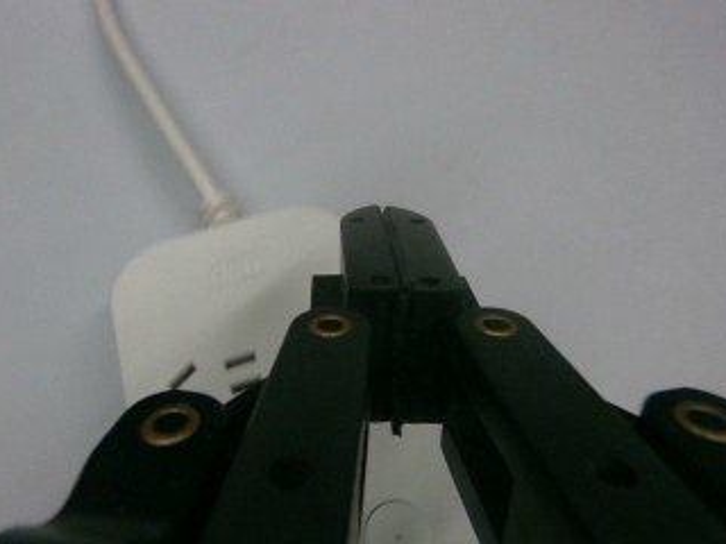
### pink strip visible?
no

